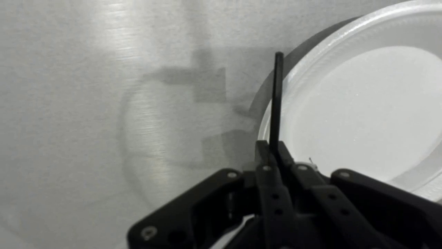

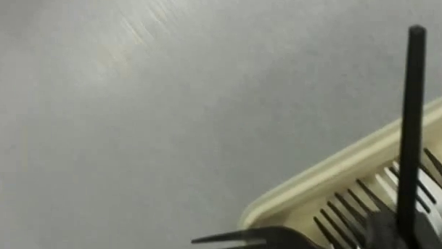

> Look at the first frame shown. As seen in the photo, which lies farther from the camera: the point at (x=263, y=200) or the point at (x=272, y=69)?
the point at (x=272, y=69)
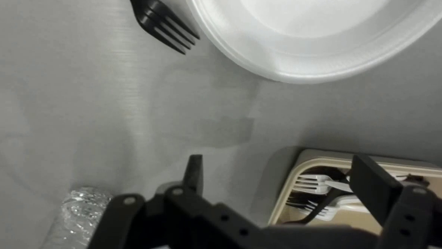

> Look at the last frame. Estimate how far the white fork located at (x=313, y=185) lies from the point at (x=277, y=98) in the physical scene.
12 centimeters
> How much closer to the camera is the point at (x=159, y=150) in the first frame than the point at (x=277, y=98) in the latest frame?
5 centimeters
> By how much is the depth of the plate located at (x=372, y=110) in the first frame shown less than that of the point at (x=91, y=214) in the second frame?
13 centimeters
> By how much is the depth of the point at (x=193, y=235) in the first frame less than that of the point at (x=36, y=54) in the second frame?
27 centimeters
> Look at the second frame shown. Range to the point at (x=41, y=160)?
38 centimeters
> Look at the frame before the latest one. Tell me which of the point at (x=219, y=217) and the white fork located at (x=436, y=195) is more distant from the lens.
the point at (x=219, y=217)
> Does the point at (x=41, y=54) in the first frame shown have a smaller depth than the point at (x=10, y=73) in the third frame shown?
yes
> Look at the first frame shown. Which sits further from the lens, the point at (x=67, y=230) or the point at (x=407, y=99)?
the point at (x=67, y=230)
